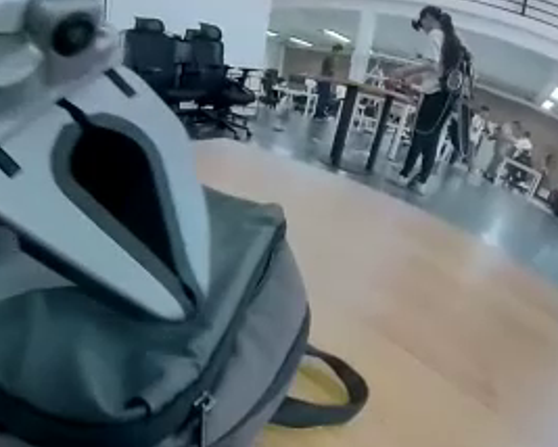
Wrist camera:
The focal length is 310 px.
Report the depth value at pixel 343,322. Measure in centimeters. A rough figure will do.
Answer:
Approximately 30 cm.
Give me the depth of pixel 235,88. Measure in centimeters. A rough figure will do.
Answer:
I'd estimate 339 cm.
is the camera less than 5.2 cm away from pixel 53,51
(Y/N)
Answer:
N
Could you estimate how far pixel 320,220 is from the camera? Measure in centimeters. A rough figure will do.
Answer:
Approximately 52 cm.
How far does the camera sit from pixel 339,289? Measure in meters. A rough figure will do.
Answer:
Estimated at 0.35 m.
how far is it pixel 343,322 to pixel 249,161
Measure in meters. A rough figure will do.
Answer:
Straight line: 0.55 m.
